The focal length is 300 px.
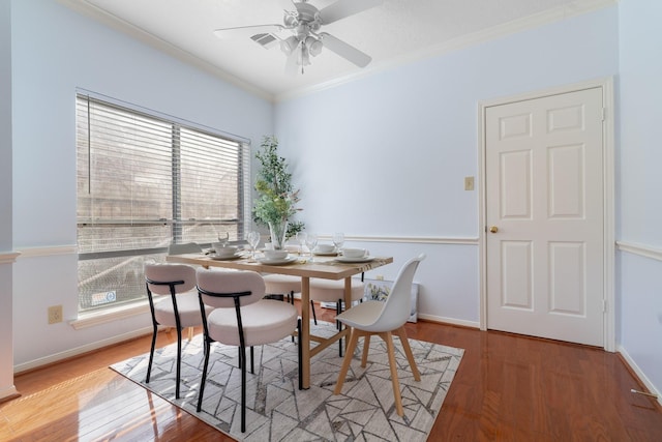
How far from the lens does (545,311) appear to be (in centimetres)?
251

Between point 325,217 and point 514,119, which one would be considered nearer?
point 514,119

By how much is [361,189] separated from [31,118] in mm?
2779

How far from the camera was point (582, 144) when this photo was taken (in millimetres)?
2365

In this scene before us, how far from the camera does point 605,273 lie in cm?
229

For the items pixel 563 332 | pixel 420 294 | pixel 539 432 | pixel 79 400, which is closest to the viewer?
pixel 539 432

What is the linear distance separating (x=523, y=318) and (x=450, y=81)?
88.6 inches

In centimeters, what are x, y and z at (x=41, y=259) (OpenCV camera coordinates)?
(-202, 27, 212)

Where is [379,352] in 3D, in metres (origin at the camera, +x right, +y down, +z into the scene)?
(0.36, 0.99, 2.29)

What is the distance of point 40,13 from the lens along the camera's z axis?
2119 mm

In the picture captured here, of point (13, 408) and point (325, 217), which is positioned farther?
point (325, 217)

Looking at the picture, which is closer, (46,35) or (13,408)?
(13,408)

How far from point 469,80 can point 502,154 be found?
2.54 ft

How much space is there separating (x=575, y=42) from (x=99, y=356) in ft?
14.4

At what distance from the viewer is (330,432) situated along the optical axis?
55.9 inches

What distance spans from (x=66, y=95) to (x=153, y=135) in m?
0.67

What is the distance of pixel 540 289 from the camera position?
2527 millimetres

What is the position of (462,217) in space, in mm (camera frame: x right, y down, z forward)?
(1238, -29, 2842)

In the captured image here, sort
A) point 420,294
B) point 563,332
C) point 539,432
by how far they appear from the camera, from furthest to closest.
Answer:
point 420,294
point 563,332
point 539,432

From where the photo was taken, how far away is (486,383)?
1.86m

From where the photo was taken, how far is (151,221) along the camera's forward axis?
9.16 ft

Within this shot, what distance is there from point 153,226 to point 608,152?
12.5 feet

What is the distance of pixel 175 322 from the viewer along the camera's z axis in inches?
70.7
